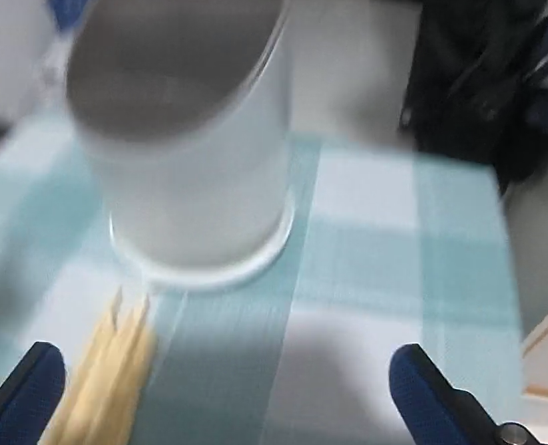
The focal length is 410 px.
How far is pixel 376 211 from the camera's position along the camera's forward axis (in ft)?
0.92

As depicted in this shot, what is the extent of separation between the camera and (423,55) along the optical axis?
0.43 m

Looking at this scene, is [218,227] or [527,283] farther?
[527,283]

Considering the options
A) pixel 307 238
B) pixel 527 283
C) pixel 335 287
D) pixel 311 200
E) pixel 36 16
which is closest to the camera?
pixel 335 287

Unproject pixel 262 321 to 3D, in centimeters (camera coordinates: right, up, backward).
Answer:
(-0.6, -5.4, -21.8)

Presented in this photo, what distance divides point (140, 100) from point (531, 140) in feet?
1.34

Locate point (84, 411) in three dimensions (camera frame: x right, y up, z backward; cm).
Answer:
(-9.2, -9.5, -17.2)

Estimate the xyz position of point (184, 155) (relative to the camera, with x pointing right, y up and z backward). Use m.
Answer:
(-0.036, 0.027, -0.160)

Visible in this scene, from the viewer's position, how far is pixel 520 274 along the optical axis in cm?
44.2

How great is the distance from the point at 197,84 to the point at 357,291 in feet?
0.47

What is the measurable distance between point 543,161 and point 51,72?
127.9 centimetres

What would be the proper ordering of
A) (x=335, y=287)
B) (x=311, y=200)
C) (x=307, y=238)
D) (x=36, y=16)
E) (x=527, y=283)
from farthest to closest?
(x=36, y=16)
(x=527, y=283)
(x=311, y=200)
(x=307, y=238)
(x=335, y=287)

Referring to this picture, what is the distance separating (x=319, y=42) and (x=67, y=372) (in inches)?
62.28

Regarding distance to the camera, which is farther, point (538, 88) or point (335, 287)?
point (538, 88)

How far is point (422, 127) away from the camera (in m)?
0.48

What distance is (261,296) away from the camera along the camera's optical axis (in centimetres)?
23.0

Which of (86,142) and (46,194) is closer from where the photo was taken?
(86,142)

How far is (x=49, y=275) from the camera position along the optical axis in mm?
233

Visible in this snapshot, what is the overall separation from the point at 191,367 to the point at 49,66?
4.032 ft

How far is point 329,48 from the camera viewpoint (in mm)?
1480

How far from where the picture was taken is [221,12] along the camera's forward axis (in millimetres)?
173

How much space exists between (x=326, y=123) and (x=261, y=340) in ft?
3.15

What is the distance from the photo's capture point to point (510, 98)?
354mm
